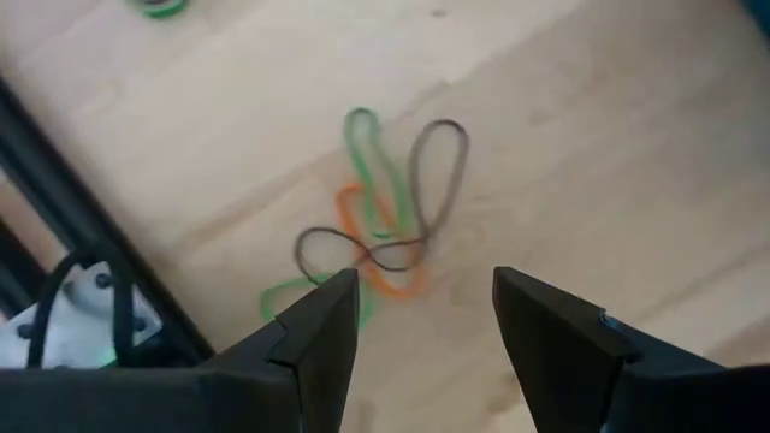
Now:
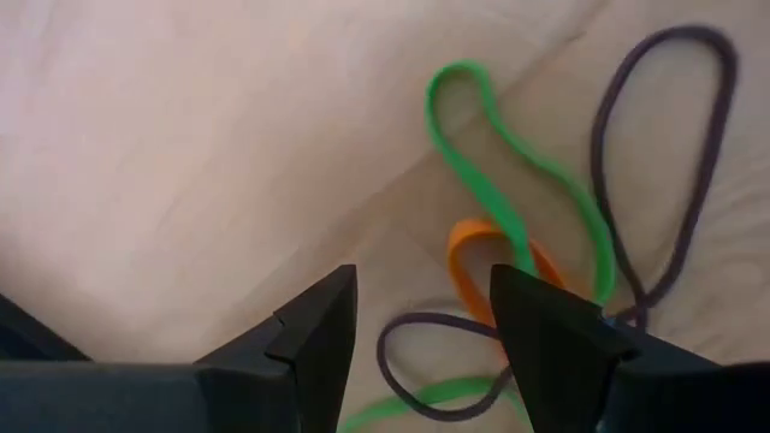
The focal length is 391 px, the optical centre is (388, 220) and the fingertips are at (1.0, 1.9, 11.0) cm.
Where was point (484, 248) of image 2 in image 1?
[360, 197]
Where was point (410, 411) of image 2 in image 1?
[308, 288]
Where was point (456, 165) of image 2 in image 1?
[353, 155]
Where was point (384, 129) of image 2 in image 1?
[323, 130]
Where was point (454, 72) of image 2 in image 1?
[362, 110]
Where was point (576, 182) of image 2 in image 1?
[403, 175]
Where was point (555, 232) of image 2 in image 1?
[391, 196]
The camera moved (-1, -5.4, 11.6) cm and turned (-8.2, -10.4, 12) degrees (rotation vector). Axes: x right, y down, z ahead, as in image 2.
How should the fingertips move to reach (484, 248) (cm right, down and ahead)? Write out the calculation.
Same point in image 1: (360, 197)
Lens distortion: small
Corrected for the turn = (360, 197) rotated by (8.2, 10.4, -12) degrees = (421, 139)
Parallax in y = 139 - 248 = -109 px
Pixels from centre = 139 - 220 = -81 px
Depth = (focal length · move down - pixels from centre · move ahead) / parallax = (391 · (-5.4) - (-81) · 11.6) / (-109) = (-2111.4 - (-939.6)) / (-109) = -1171.8 / (-109) = 10.8 cm
Right of the camera = (x - centre x) · depth / focal length = (484 - 388) · 10.8 / 391 = 2.7 cm
Down from the camera = (y - centre y) · depth / focal length = (248 - 220) · 10.8 / 391 = 0.8 cm
From the fingertips = (right, down, depth) - fingertips = (2.7, 0.8, 10.8) - (1.0, 1.9, 11.0) = (1.7, -1.1, -0.2) cm
Between the fingers? maybe
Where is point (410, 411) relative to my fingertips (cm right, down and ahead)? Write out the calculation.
Same point in image 1: (308, 288)
Lens distortion: small
Corrected for the turn = (308, 288) rotated by (8.2, 10.4, -12) degrees = (390, 238)
Parallax in y = 238 - 411 = -173 px
Pixels from centre = 238 - 220 = 18 px
Depth = (focal length · move down - pixels from centre · move ahead) / parallax = (391 · (-5.4) - 18 · 11.6) / (-173) = (-2111.4 - 208.8) / (-173) = -2320.2 / (-173) = 13.4 cm
Right of the camera = (x - centre x) · depth / focal length = (410 - 388) · 13.4 / 391 = 0.8 cm
Down from the camera = (y - centre y) · depth / focal length = (411 - 220) · 13.4 / 391 = 6.5 cm
From the fingertips = (right, down, depth) - fingertips = (0.8, 6.5, 13.4) - (1.0, 1.9, 11.0) = (-0.2, 4.6, 2.4) cm
Between the fingers? no
